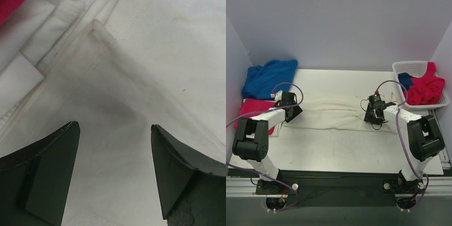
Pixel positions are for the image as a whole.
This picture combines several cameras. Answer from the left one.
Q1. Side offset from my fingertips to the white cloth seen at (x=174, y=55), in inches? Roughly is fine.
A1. From here, 2 inches to the right.

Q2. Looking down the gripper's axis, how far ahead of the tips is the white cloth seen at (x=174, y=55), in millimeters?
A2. 57 millimeters forward.

